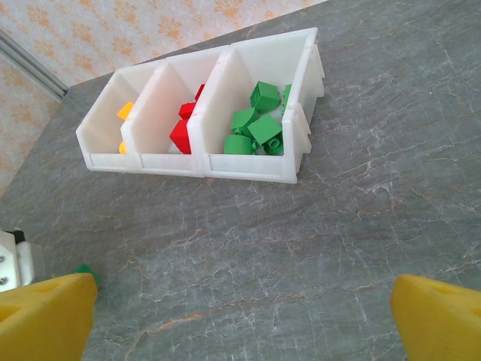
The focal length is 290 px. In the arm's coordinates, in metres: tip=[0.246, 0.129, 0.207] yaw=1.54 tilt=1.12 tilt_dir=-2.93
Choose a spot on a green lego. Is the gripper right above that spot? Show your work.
Green lego: at (264, 97)
Spot straight below the gripper: (348, 345)
Offset right in the picture ≈ -0.046 m
Offset up in the picture ≈ 0.289 m
Picture right, in the arm's axes = (cos(yaw), sin(yaw)) = (cos(1.54), sin(1.54)) = (0.031, 1.000)
Picture up, in the arm's axes = (-sin(yaw), cos(yaw)) = (-1.000, 0.031)
Move = offset right × picture right + offset up × picture up = -0.046 × (0.031, 1.000) + 0.289 × (-1.000, 0.031) = (-0.290, -0.037) m
New position = tip + move = (0.246, 0.129) + (-0.290, -0.037) = (-0.044, 0.092) m
Distance to move = √((-0.290)² + (-0.037)²) = 0.292 m
Lined up (within 0.02 m)? 0.292 ≥ 0.02, so no
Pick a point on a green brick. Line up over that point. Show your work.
Green brick: at (243, 118)
Spot straight below the gripper: (348, 345)
Offset right in the picture ≈ -0.075 m
Offset up in the picture ≈ 0.254 m
Picture right, in the arm's axes = (cos(yaw), sin(yaw)) = (cos(1.54), sin(1.54)) = (0.031, 1.000)
Picture up, in the arm's axes = (-sin(yaw), cos(yaw)) = (-1.000, 0.031)
Move = offset right × picture right + offset up × picture up = -0.075 × (0.031, 1.000) + 0.254 × (-1.000, 0.031) = (-0.256, -0.067) m
New position = tip + move = (0.246, 0.129) + (-0.256, -0.067) = (-0.010, 0.062) m
Distance to move = √((-0.256)² + (-0.067)²) = 0.265 m
Lined up already (within 0.02 m)? 0.265 ≥ 0.02, so no
